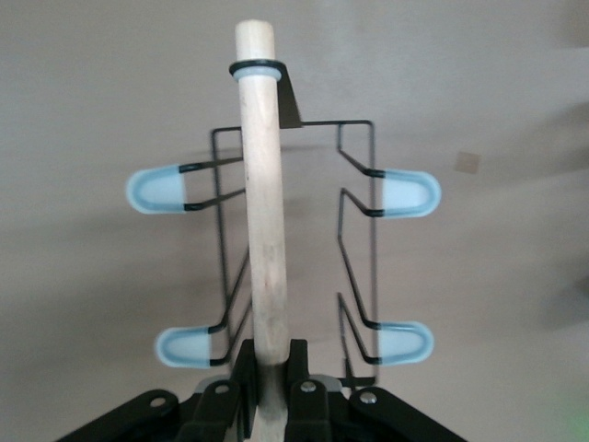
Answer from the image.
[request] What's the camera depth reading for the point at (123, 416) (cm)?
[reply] 10.3 centimetres from the camera.
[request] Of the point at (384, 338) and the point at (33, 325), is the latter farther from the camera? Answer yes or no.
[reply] Yes
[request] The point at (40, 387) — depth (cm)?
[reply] Maybe 42.5 centimetres.
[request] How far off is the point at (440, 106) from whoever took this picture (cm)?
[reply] 40.9 centimetres, roughly.
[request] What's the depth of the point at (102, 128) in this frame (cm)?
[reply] Roughly 37.0 centimetres.
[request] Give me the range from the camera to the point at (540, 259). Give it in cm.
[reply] Its depth is about 47.1 centimetres.
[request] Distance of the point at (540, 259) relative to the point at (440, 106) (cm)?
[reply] My estimate is 25.0 centimetres.
